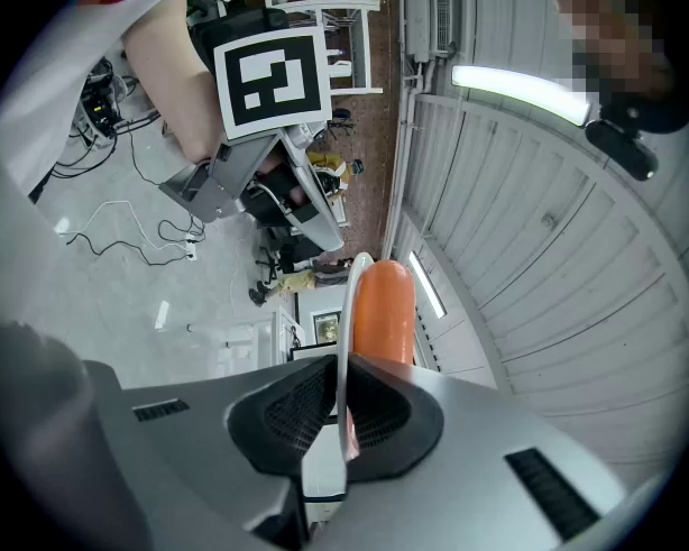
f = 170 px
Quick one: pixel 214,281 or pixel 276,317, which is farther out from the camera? pixel 214,281
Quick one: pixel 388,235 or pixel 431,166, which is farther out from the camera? pixel 388,235
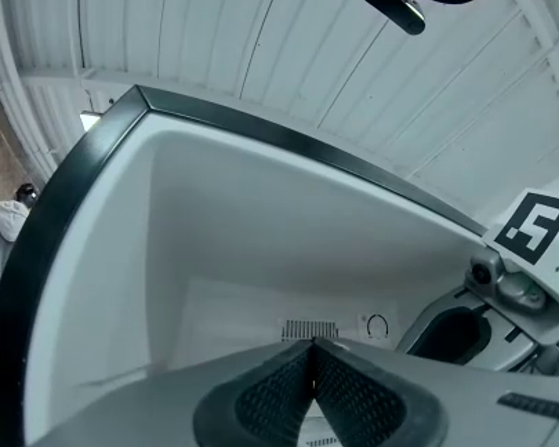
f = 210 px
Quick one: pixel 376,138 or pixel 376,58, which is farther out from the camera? pixel 376,138
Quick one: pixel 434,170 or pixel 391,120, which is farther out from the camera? pixel 434,170
